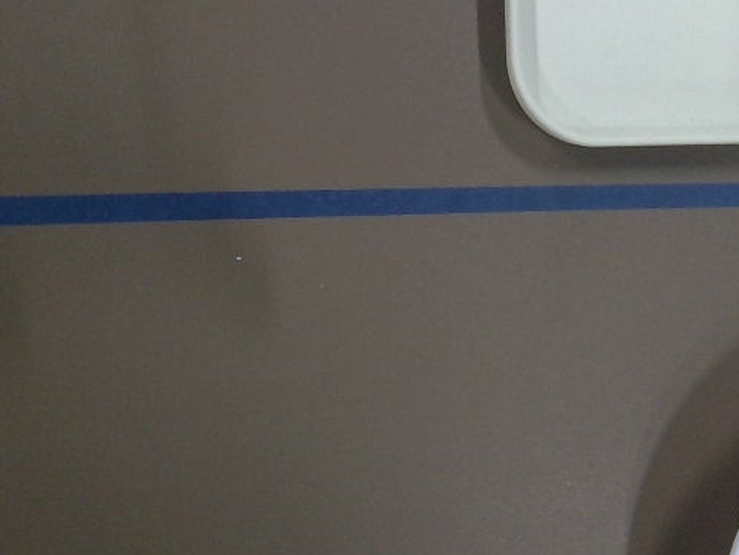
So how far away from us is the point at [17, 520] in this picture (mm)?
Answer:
253 millimetres.
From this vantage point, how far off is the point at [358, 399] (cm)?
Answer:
26.8 centimetres.
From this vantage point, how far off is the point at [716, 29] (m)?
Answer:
0.281 metres.
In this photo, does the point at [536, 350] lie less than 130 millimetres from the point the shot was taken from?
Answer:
No.
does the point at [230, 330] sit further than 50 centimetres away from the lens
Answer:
No.
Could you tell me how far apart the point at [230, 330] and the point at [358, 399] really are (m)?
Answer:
0.054 metres.
